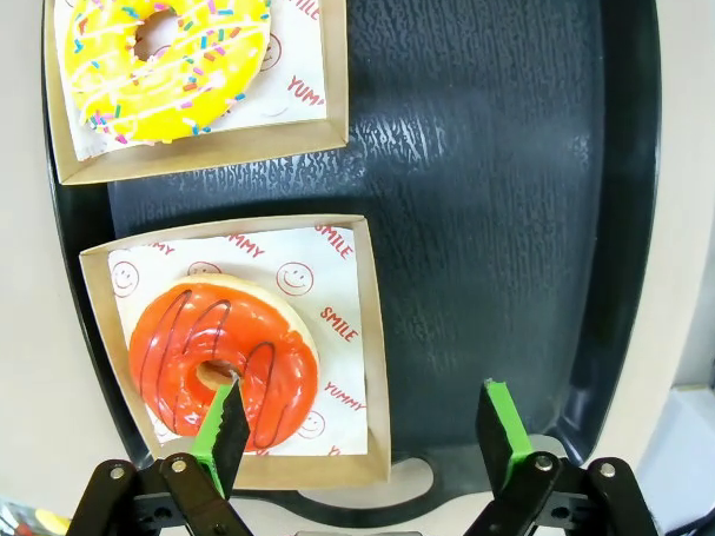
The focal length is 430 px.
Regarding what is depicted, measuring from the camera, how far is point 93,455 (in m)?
0.253

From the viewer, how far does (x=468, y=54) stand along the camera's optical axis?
17.1 centimetres

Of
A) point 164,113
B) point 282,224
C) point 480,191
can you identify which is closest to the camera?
point 164,113

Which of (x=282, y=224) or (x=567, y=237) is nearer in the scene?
(x=282, y=224)

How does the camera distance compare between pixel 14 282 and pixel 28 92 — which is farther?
pixel 14 282

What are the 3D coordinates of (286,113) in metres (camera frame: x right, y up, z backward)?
(-0.030, 0.066, -0.173)

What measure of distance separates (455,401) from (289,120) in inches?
6.83

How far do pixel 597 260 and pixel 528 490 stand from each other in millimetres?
160

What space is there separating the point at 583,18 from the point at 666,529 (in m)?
1.968

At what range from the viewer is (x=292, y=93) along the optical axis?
6.72 inches

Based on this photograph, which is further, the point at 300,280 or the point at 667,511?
the point at 667,511

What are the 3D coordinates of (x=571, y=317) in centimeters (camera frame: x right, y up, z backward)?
(11.9, -2.7, -21.6)

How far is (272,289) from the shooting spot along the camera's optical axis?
17.7 cm

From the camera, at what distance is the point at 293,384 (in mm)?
167

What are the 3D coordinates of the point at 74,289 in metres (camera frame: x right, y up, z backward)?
(-0.140, -0.010, -0.179)

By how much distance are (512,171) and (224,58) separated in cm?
13.5

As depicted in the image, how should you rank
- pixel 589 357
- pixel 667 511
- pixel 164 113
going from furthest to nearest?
pixel 667 511 → pixel 589 357 → pixel 164 113

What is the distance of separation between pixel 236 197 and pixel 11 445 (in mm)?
314

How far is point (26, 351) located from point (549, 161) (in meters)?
0.334

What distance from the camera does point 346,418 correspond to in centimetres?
20.3

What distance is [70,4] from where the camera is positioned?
0.129 m

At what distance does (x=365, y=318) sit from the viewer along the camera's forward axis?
0.183m

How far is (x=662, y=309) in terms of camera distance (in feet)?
0.725
